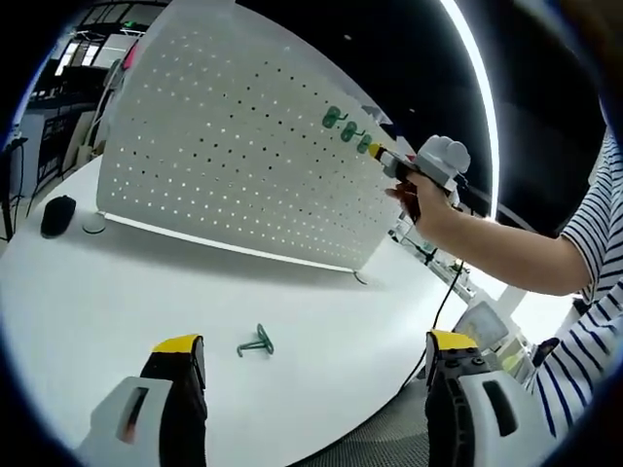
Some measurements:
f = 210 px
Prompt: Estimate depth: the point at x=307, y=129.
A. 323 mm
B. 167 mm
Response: A

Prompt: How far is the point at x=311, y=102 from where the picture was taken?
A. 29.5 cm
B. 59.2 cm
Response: A

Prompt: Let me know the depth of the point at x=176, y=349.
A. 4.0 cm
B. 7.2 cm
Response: B

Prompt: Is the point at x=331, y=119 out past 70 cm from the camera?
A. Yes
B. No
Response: B

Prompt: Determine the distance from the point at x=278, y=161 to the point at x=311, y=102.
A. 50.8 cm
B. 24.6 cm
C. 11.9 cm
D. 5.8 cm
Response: C

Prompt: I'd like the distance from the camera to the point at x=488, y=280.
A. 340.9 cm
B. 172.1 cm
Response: A

